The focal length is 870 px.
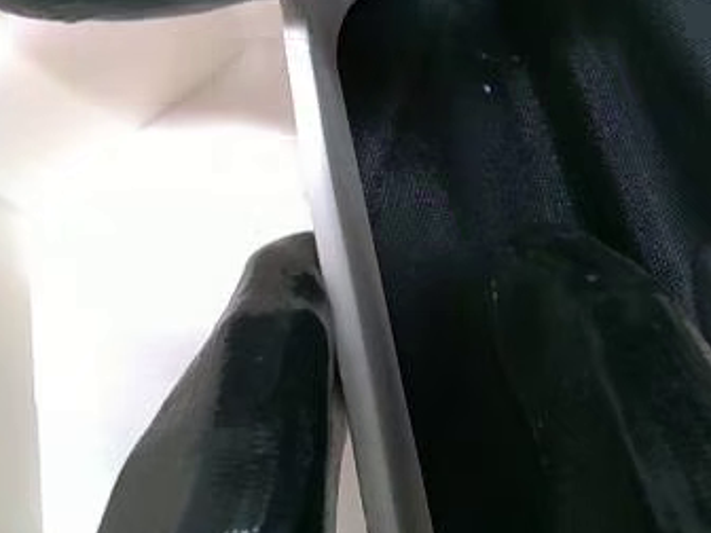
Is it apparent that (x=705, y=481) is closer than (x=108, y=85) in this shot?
Yes

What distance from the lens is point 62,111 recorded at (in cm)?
15.7

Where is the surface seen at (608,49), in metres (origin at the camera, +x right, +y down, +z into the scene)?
(0.035, -0.030, 0.117)

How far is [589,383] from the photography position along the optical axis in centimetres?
7.0

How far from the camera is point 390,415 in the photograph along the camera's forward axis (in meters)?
0.09

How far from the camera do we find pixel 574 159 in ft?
0.38

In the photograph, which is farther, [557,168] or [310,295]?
[557,168]

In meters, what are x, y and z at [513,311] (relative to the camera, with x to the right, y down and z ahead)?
(0.016, 0.004, 0.088)

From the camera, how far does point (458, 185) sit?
118 millimetres

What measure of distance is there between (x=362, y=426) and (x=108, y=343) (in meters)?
0.10

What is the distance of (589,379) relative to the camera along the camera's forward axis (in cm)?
7.1

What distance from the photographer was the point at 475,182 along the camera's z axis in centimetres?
11.8

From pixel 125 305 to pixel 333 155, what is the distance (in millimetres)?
88

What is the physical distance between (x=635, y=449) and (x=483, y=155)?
6.2 cm

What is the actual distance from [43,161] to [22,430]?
0.05 meters

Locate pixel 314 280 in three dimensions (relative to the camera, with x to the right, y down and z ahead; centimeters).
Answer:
(-0.4, 0.1, 8.4)

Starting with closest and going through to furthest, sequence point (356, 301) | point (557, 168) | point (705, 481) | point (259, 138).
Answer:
point (705, 481) < point (356, 301) < point (557, 168) < point (259, 138)

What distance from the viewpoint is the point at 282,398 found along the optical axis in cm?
6.9

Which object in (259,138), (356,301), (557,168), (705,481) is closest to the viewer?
(705,481)

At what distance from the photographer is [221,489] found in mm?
62

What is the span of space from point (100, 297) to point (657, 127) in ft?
0.35

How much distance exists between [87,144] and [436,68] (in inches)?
3.04

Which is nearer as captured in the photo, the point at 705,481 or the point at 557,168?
the point at 705,481
